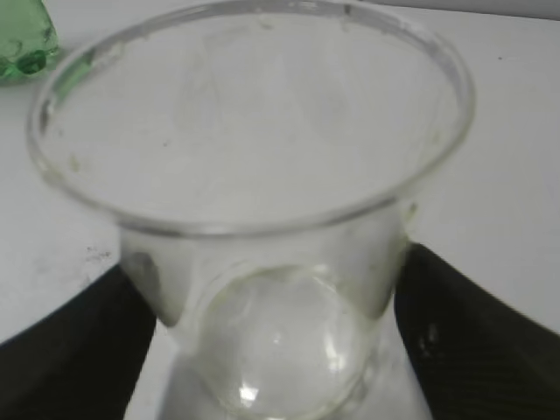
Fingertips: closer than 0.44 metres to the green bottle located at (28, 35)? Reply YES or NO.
YES

